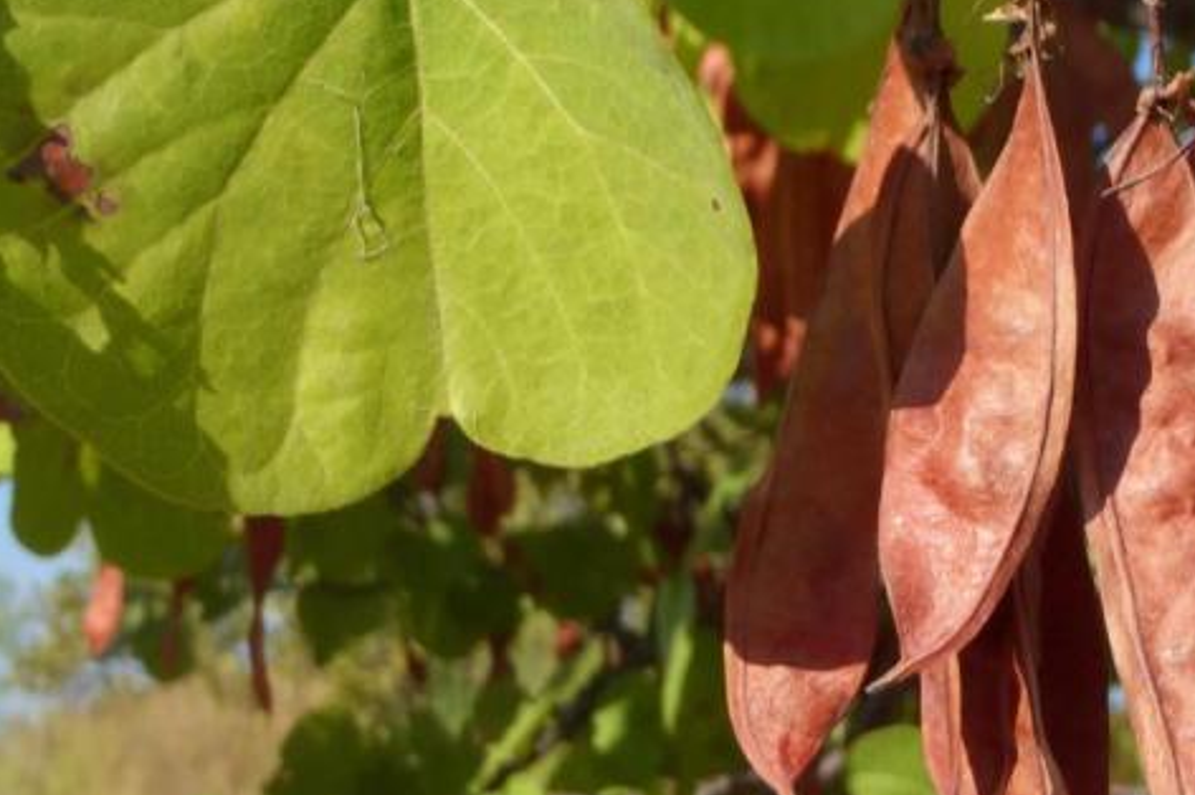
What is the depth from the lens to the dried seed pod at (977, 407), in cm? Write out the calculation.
Opposite edges: (1035, 58), (914, 673)
Real size across the view ~ 5.3 cm
Size in pixels = sqrt((1035 - 914)**2 + (673 - 58)**2) = 627 px
Focal length ~ 2900 px
Distance = focal length * real size / size in pixels = 2900 * 5.3 / 627 = 24.5 cm
